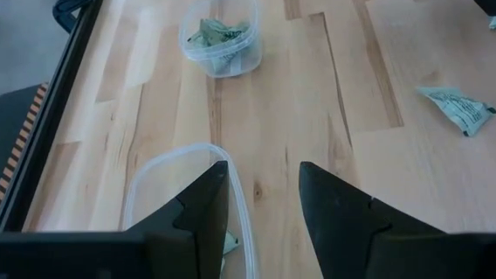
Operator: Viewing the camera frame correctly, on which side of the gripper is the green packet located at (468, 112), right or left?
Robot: right
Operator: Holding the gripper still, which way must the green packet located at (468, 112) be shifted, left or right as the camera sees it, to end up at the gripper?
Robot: left
